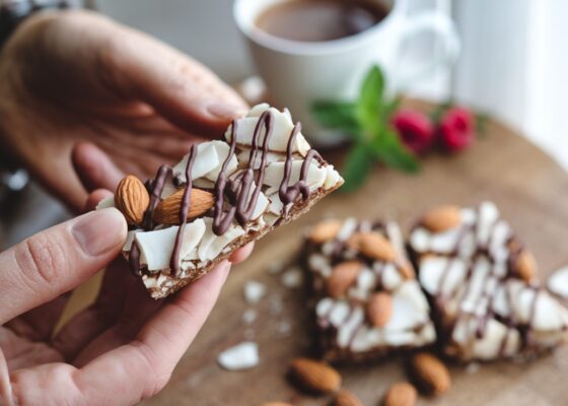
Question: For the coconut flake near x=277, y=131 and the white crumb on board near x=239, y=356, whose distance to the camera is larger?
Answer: the white crumb on board

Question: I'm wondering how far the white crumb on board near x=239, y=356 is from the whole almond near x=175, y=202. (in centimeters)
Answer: 11.5 cm

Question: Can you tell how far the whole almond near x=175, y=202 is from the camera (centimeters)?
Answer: 35.3 cm

